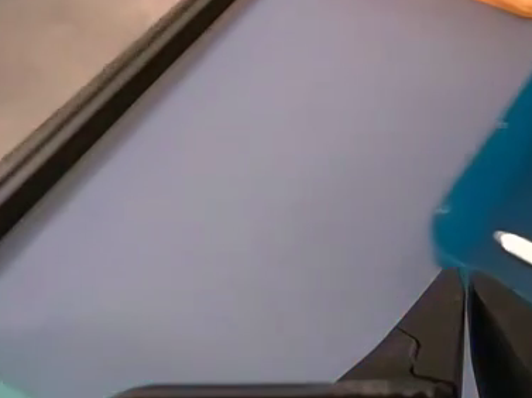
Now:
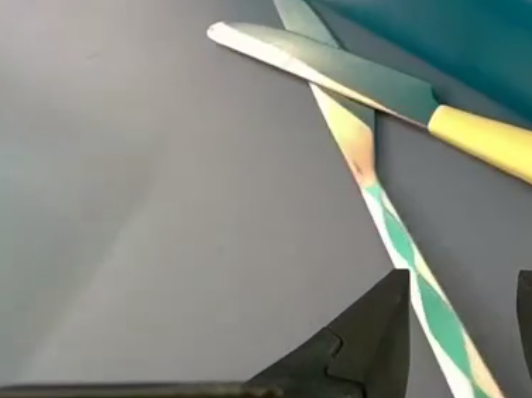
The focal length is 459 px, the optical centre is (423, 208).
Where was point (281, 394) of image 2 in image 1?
on the gripper
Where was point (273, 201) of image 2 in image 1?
out of view
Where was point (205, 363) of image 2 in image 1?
out of view
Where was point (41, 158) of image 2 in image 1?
out of view
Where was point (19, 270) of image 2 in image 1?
out of view
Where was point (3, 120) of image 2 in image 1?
out of view
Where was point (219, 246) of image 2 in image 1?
out of view
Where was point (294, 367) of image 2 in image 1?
on the gripper
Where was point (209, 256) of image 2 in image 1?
out of view
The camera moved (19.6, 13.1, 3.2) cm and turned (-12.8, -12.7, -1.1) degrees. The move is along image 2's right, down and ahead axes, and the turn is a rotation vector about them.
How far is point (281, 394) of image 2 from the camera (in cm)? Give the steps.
Same point in image 1: it moves with the camera, so can't triangulate
Depth by eye ≈ 3.4 cm
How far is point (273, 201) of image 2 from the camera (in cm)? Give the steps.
Same point in image 1: out of view, so can't triangulate
Depth by eye ≈ 16.1 cm
